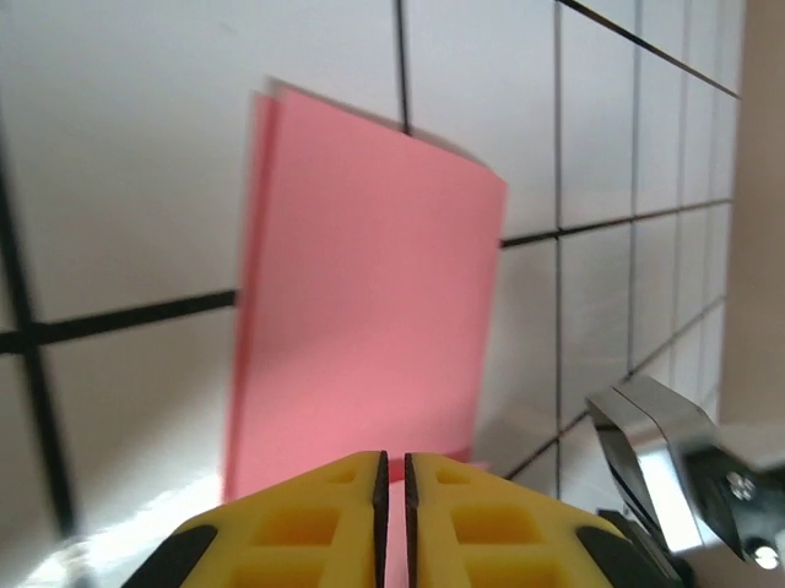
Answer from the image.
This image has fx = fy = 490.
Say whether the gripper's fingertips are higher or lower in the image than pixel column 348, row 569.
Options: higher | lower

higher

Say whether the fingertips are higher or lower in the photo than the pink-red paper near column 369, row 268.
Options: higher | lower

lower

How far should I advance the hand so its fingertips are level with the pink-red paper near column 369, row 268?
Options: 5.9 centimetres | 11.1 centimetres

5.9 centimetres

